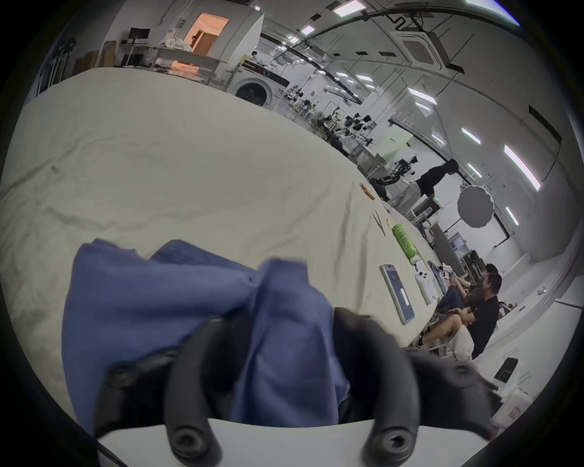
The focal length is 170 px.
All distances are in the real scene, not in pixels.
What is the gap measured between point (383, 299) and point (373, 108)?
7743mm

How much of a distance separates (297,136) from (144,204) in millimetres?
730

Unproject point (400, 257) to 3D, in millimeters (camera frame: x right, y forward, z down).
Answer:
(368, 514, 83)

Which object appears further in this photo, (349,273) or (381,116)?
(381,116)

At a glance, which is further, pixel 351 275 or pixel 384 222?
pixel 384 222

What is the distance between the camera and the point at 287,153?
487 millimetres

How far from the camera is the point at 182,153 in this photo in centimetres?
23.0

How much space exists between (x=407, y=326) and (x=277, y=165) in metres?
0.483

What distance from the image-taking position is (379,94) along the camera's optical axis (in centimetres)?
482.9

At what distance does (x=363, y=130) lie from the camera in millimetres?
4104

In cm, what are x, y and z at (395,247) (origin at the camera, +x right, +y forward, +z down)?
(37.1, 54.7, 5.1)

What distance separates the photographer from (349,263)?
1.022 feet

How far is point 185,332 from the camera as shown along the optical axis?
0.355 ft

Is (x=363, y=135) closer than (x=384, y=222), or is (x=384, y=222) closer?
(x=384, y=222)

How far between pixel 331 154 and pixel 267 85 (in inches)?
54.32

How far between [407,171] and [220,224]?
185.04 inches

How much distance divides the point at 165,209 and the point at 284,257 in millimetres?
163

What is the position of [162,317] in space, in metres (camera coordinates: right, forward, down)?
(-0.104, 0.102, 0.067)

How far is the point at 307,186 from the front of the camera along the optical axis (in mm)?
410

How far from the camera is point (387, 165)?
447.4 cm

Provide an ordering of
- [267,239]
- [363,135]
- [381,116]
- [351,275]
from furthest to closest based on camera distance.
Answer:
1. [381,116]
2. [363,135]
3. [351,275]
4. [267,239]

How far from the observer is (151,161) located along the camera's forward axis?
0.597 feet

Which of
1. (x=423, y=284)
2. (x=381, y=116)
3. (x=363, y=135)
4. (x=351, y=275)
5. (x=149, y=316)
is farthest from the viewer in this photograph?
(x=381, y=116)
